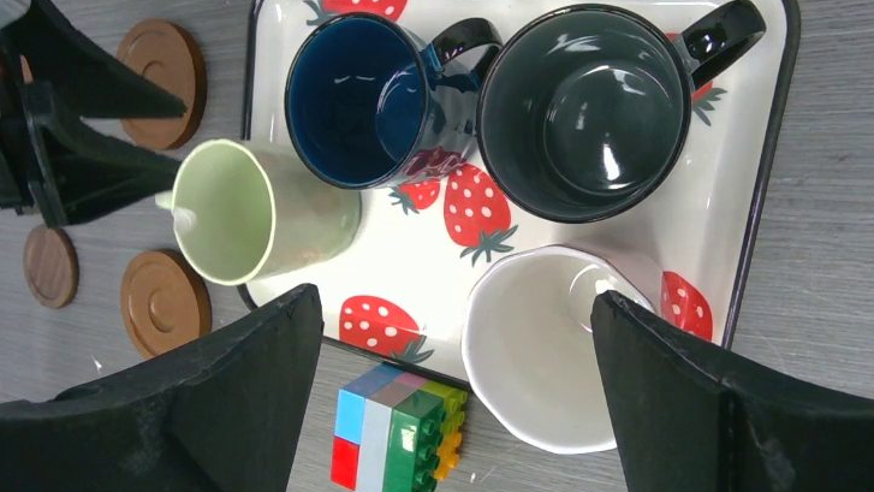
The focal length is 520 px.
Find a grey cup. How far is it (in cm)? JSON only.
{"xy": [582, 114], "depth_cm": 29.3}
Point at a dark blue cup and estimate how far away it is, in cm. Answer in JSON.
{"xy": [354, 102], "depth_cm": 32.0}
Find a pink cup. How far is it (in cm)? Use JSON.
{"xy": [540, 349], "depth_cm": 24.5}
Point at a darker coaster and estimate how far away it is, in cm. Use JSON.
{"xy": [49, 265], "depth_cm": 54.3}
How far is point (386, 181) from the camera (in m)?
0.268
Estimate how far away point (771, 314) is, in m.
0.274
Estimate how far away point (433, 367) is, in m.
0.350
